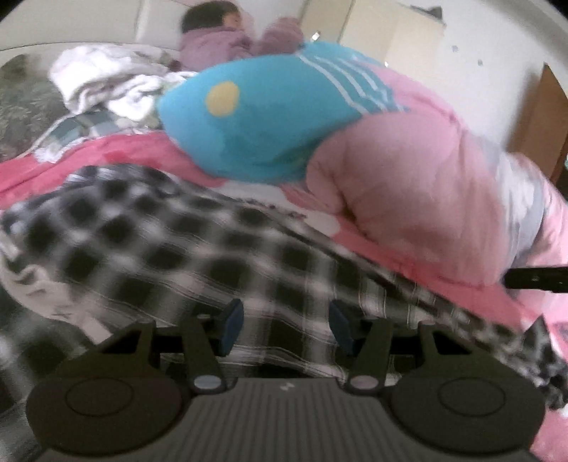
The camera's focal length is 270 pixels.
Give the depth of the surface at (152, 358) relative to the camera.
2.7 inches
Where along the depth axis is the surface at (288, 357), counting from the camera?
6.8 inches
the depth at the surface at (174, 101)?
15.5 inches
